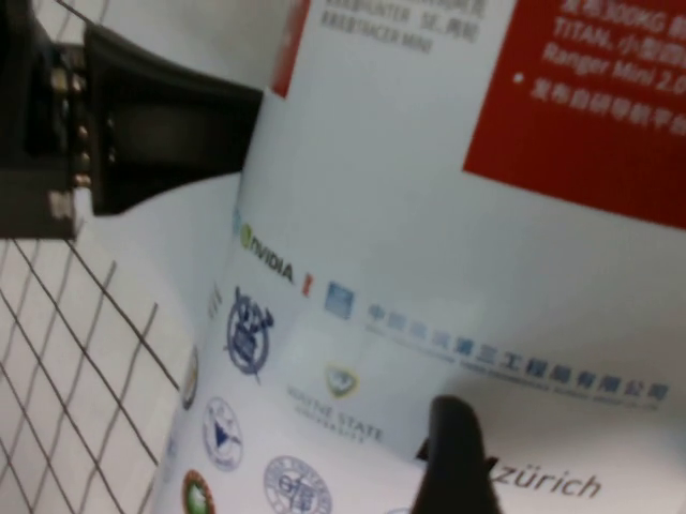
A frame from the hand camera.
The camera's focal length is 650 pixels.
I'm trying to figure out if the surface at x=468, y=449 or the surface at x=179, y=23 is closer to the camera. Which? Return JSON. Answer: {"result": "surface at x=468, y=449"}
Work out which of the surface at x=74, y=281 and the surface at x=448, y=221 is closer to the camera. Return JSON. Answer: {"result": "surface at x=448, y=221"}
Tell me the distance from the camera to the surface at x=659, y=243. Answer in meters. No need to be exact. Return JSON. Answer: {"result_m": 0.11}
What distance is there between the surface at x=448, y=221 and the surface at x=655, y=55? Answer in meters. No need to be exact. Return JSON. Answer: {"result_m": 0.04}
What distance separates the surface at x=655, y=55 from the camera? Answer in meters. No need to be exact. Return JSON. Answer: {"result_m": 0.10}
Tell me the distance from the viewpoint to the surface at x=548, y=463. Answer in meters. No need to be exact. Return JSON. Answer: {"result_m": 0.12}
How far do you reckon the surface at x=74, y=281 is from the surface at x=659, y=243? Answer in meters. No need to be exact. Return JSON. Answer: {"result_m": 0.35}
